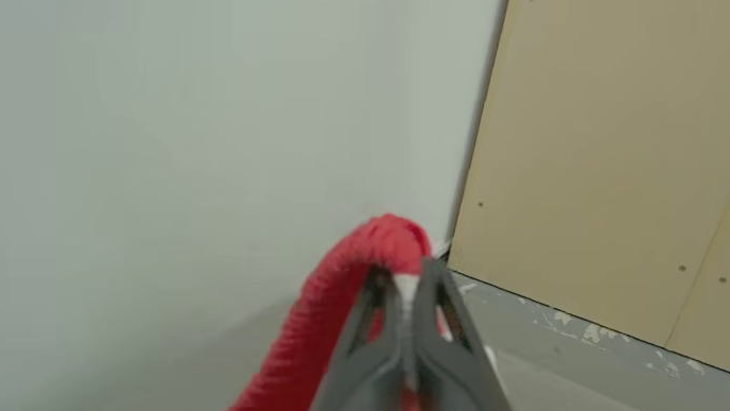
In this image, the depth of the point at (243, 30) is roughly 54 cm.
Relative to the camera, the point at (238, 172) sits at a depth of 60 cm.
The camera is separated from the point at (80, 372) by 50 cm.
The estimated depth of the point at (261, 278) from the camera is 70 cm.
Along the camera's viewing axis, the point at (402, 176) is 96 cm out.
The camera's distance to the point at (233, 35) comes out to 54 cm.
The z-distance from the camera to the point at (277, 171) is 66 cm.
